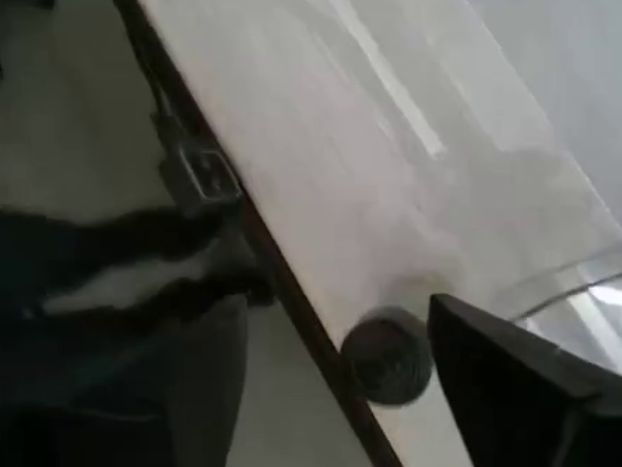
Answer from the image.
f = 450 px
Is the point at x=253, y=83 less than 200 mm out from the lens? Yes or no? no
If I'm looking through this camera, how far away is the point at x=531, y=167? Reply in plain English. It's about 276 mm away.
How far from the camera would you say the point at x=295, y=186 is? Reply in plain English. The depth is 343 mm.
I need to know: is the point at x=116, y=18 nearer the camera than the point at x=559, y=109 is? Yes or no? no
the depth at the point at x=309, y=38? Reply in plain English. Roughly 323 mm from the viewpoint.
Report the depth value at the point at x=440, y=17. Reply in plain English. The depth is 286 mm.
